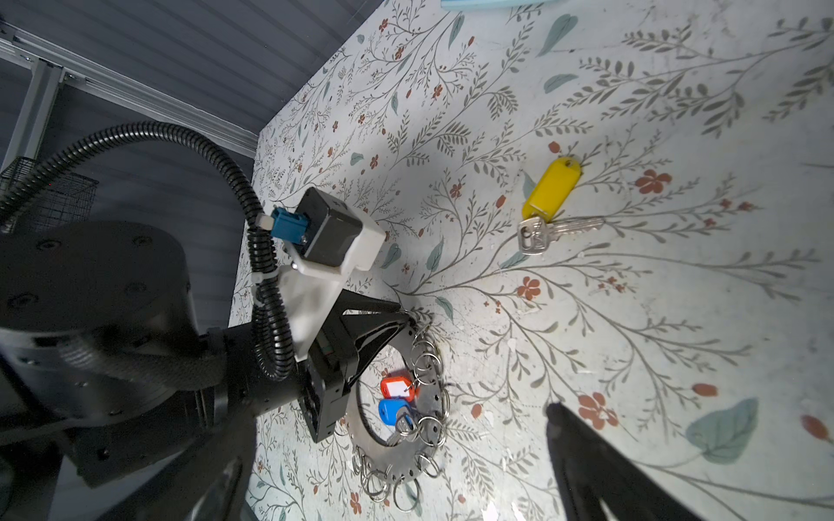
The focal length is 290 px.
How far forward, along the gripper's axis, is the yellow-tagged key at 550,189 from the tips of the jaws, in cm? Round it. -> 14 cm
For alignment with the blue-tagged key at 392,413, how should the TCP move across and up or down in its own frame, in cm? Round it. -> 1 cm to the left; 16 cm down
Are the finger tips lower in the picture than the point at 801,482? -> Nope
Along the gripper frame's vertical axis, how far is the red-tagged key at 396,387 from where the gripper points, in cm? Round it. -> 14 cm down
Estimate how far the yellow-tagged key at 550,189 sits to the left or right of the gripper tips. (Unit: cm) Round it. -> 11 cm to the right
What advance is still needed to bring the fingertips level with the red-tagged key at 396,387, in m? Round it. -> 0.13 m
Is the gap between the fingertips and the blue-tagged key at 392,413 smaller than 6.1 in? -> Nope
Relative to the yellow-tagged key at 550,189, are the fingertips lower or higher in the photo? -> Lower
